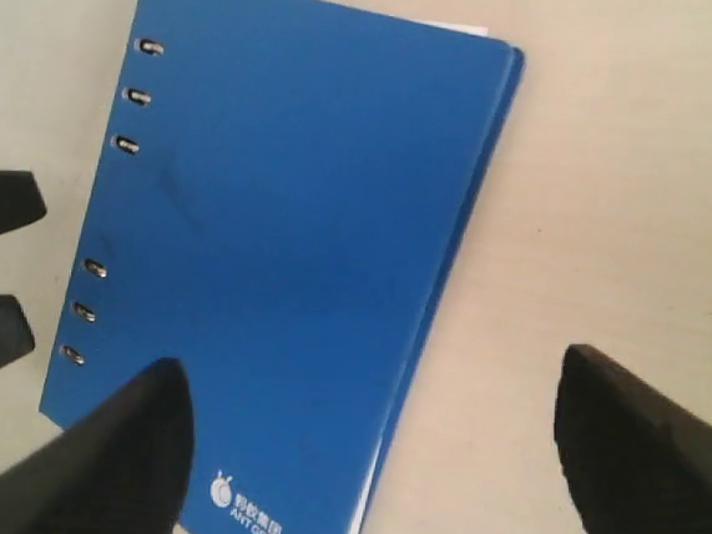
Is the spot at <398, 131> at a shallower depth than the spot at <180, 72>?
[1] Yes [2] No
[1] Yes
Is the spot at <434, 99> at a shallower depth than the binder located at <293, 246>?
[1] No [2] Yes
[2] Yes
Is the spot at <493, 252> at a shallower depth than the spot at <130, 242>?
[1] No [2] Yes
[2] Yes
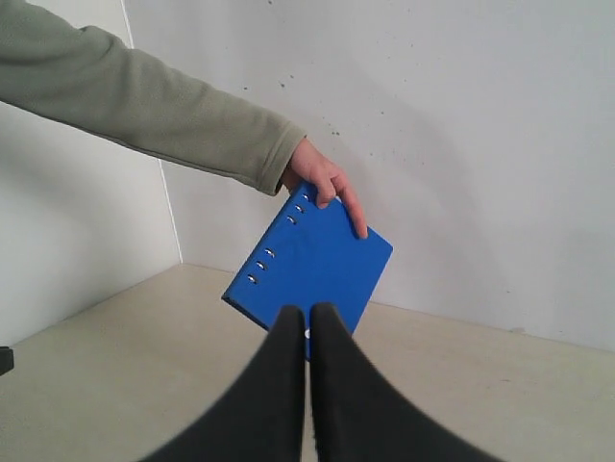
Is the spot at <573, 292> at a shallower depth than the grey-green sleeve located at <134, 106>?
[1] Yes [2] No
[2] No
Is the spot at <477, 33> at a shallower depth than the binder located at <313, 267>?
[1] No [2] Yes
[1] No
Is the spot at <367, 311> at a shallower depth than the spot at <184, 382>?
[1] No [2] Yes
[1] No
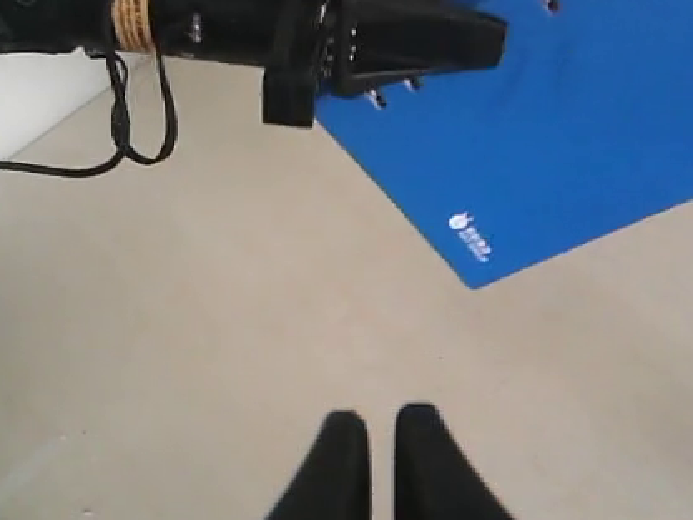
Is the spot at <7, 497> at a shallower depth than the binder located at <629, 98>?
[1] Yes [2] No
[2] No
Is the spot at <210, 34> at a shallower depth than the spot at <95, 216>?
[1] No [2] Yes
[2] Yes
Is the spot at <683, 82> at a shallower depth than the spot at <75, 417>?
[1] Yes [2] No
[1] Yes
